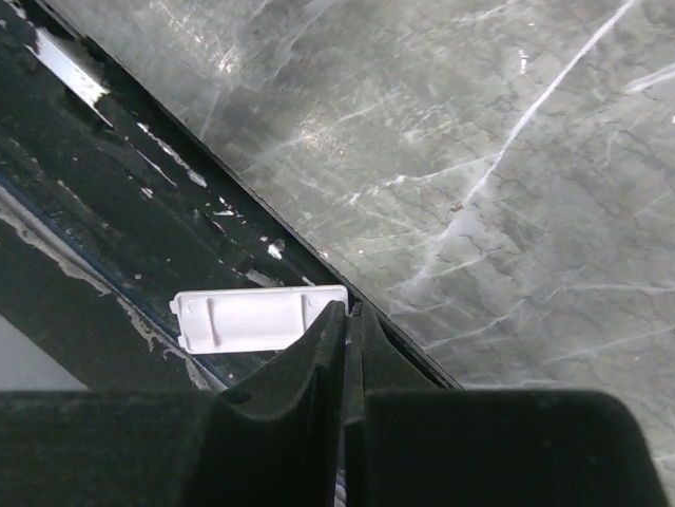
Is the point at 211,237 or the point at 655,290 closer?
the point at 655,290

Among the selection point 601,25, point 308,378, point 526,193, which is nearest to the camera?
point 308,378

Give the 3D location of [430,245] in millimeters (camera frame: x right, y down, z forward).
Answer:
(32, -3, 153)

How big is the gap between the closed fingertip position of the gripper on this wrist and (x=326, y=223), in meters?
0.03

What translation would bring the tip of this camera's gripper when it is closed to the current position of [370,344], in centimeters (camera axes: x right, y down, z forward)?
(0.4, 0.2, -4.7)

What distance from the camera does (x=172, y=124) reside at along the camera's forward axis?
16.4cm

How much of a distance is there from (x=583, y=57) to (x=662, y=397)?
0.381 feet

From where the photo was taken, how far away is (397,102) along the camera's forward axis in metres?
0.14

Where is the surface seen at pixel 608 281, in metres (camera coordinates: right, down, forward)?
(0.087, 0.009, 0.141)

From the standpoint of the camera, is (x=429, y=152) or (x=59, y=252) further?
(x=59, y=252)

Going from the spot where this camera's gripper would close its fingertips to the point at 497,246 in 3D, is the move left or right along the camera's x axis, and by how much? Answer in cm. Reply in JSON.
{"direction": "right", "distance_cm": 4.9}

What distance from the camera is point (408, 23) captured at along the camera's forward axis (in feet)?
0.43

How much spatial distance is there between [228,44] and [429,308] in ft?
0.36

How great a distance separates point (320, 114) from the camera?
0.482 feet

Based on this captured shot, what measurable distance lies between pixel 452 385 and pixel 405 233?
62 mm

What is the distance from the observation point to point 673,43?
116 millimetres

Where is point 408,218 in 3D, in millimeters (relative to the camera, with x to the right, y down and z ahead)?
(24, -12, 151)

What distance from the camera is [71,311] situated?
196 millimetres

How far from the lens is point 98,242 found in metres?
0.18

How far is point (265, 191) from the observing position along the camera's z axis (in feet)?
0.53

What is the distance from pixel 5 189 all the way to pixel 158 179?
2.57 inches

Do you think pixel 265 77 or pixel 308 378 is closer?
pixel 308 378

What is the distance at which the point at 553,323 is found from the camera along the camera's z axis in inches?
5.94

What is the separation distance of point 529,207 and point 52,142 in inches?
6.77

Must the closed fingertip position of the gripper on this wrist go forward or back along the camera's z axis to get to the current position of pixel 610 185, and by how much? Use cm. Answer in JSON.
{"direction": "back", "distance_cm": 1.8}

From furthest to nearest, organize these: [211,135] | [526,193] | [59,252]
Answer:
[59,252] → [211,135] → [526,193]

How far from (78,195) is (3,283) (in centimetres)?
5.6
